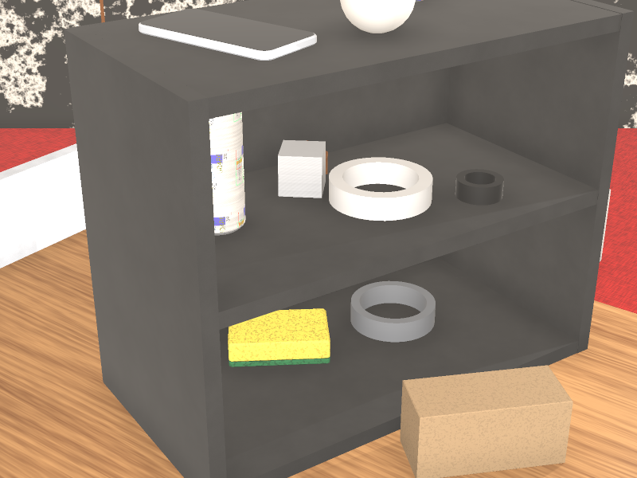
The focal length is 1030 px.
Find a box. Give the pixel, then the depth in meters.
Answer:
[484, 421], 0.929 meters

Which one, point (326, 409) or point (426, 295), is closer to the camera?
point (326, 409)

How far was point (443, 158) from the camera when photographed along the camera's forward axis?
1126mm

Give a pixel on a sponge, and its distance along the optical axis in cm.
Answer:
[281, 339], 108.0 cm

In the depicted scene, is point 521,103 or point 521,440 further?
point 521,103

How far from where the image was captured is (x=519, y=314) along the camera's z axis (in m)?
1.183

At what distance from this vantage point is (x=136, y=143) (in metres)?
0.843

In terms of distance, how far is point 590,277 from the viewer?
3.606 ft

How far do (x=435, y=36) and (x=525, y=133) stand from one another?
260 millimetres

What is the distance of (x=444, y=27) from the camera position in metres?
0.926

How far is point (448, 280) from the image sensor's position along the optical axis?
1.256 meters

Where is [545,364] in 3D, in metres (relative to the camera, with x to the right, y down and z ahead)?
(0.246, 0.136, 1.114)

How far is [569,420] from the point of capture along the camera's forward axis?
3.103ft

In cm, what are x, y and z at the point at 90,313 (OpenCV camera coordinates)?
(-27.0, 8.8, 121.5)

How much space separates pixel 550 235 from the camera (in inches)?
44.37

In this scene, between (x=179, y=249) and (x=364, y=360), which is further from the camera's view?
(x=364, y=360)

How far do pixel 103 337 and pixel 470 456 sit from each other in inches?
15.27

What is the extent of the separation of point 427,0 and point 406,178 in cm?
17.8

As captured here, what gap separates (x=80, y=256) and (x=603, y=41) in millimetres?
716
